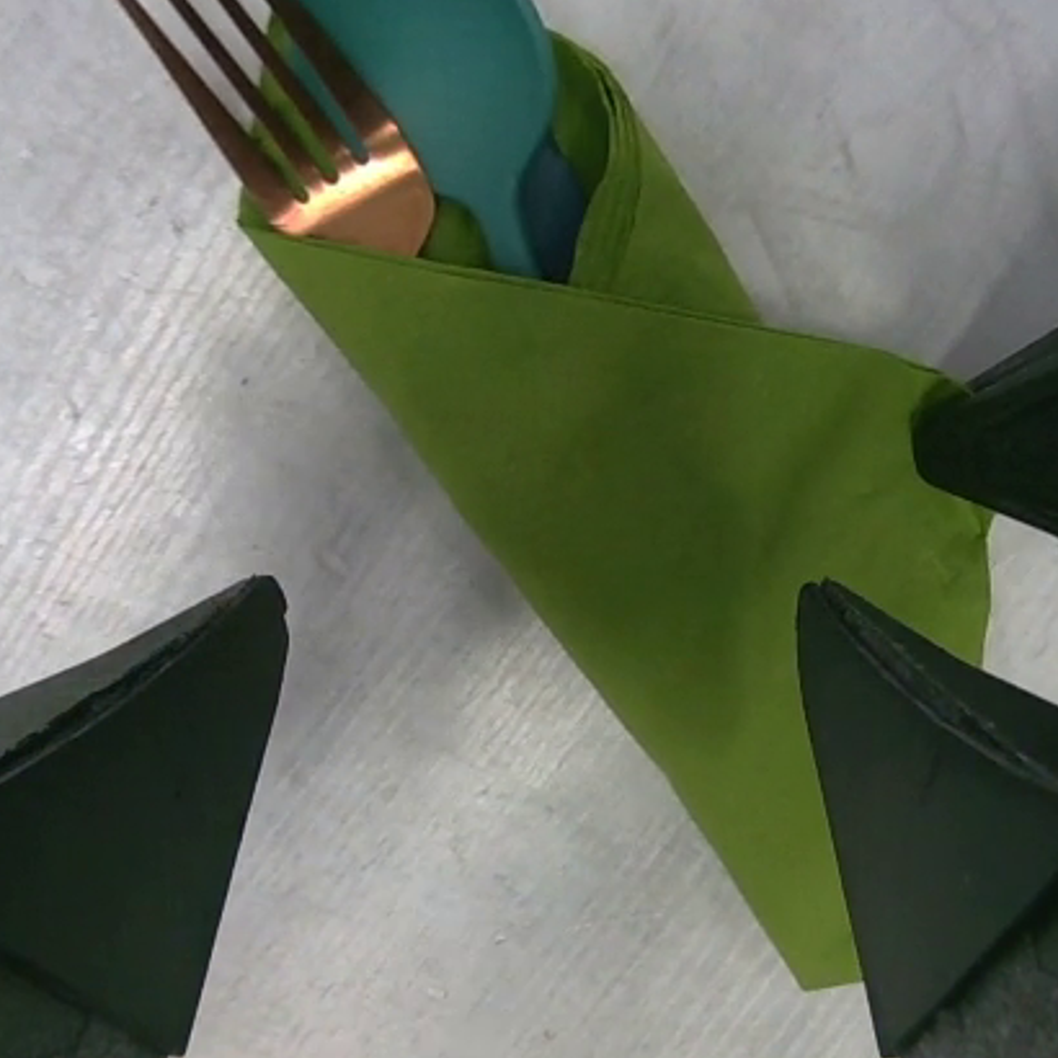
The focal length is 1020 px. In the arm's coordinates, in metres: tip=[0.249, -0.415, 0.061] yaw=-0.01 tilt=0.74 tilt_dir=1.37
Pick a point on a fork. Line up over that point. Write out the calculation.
Fork: pixel (313, 148)
Where the gripper would land: (523, 557)
Gap right in the picture ≈ -0.034 m
Gap up in the picture ≈ 0.068 m
Picture right, in the arm's axes = (cos(yaw), sin(yaw)) = (cos(-0.01), sin(-0.01)) = (1.000, -0.010)
Picture up, in the arm's axes = (-sin(yaw), cos(yaw)) = (0.010, 1.000)
Move = gap right × picture right + gap up × picture up = -0.034 × (1.000, -0.010) + 0.068 × (0.010, 1.000) = (-0.033, 0.068) m
New position = tip + move = (0.249, -0.415) + (-0.033, 0.068) = (0.216, -0.347) m
Distance to move = √((-0.033)² + 0.068²) = 0.076 m
Lined up to begin with (within 0.02 m)? 0.076 ≥ 0.02, so no
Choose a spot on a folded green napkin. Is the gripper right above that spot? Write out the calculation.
Folded green napkin: pixel (636, 501)
Where the gripper would land: (523, 557)
Gap right in the picture ≈ 0.020 m
Gap up in the picture ≈ 0.009 m
Picture right, in the arm's axes = (cos(yaw), sin(yaw)) = (cos(-0.01), sin(-0.01)) = (1.000, -0.010)
Picture up, in the arm's axes = (-sin(yaw), cos(yaw)) = (0.010, 1.000)
Move = gap right × picture right + gap up × picture up = 0.020 × (1.000, -0.010) + 0.009 × (0.010, 1.000) = (0.020, 0.009) m
New position = tip + move = (0.249, -0.415) + (0.020, 0.009) = (0.269, -0.406) m
Distance to move = √(0.020² + 0.009²) = 0.022 m
Lined up (within 0.02 m)? 0.022 ≥ 0.02, so no
